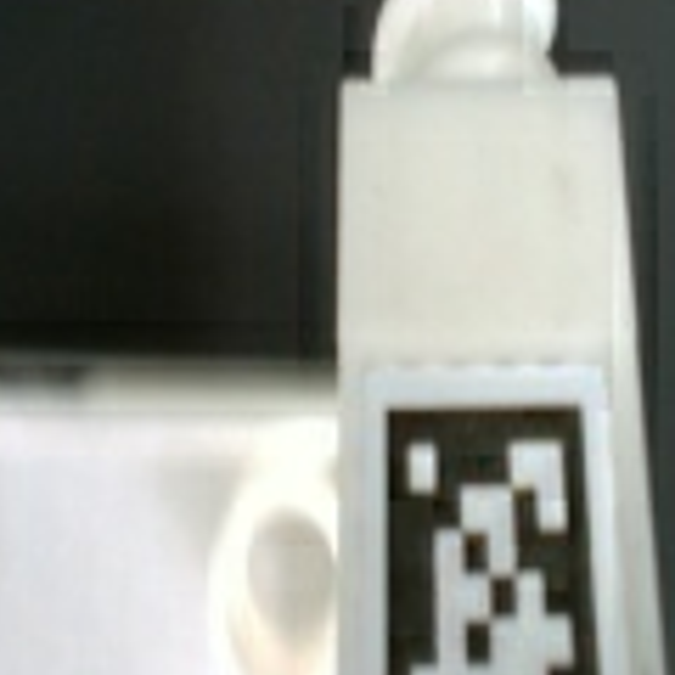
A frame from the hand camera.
> Estimate the distance between the camera and the spot at (x=250, y=75). Answer in a sentence.
Seen from the camera, the spot at (x=250, y=75) lies at a depth of 21.5 centimeters.
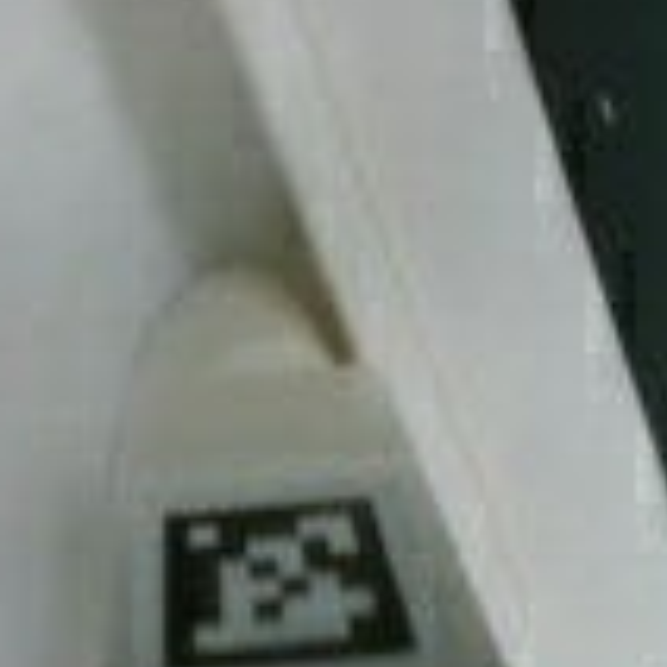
> Estimate the distance between the camera and the spot at (x=53, y=160). Answer in a sentence.
Seen from the camera, the spot at (x=53, y=160) lies at a depth of 13.7 centimeters.
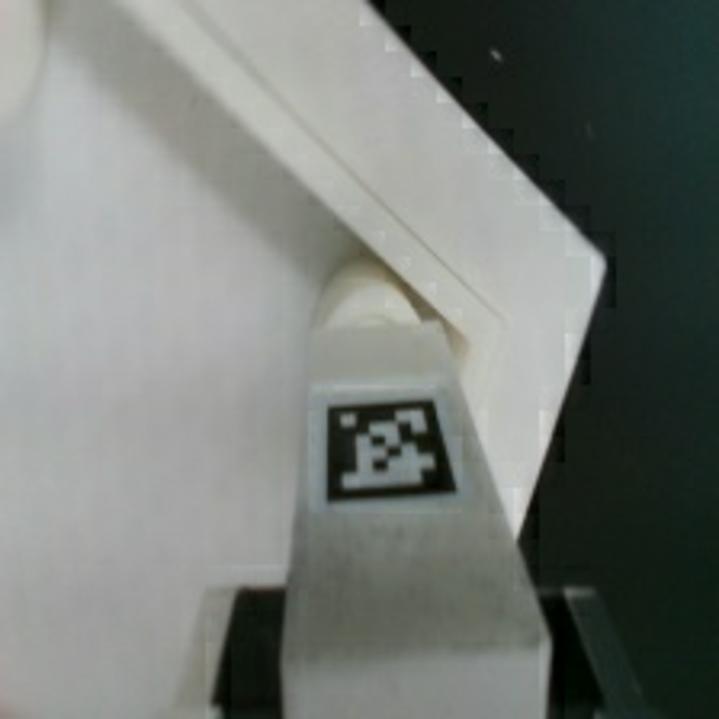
> Estimate the distance between the camera and the spot at (x=306, y=126). Answer in a sentence.
Seen from the camera, the spot at (x=306, y=126) lies at a depth of 11.9 centimeters.
